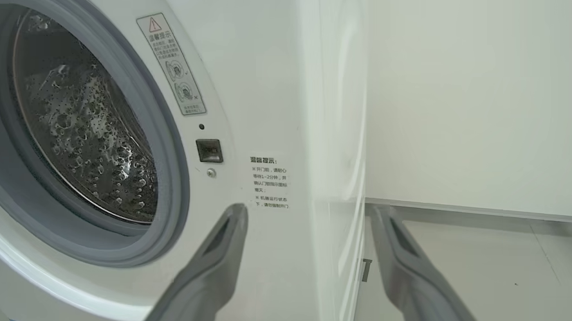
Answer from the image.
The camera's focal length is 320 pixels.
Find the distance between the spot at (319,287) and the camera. It's 11.4 inches away.
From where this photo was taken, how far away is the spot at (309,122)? Maybe 9.1 inches.
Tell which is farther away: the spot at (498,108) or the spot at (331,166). The spot at (498,108) is the more distant one.
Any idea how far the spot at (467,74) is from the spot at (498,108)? Estimated: 4.4 inches.
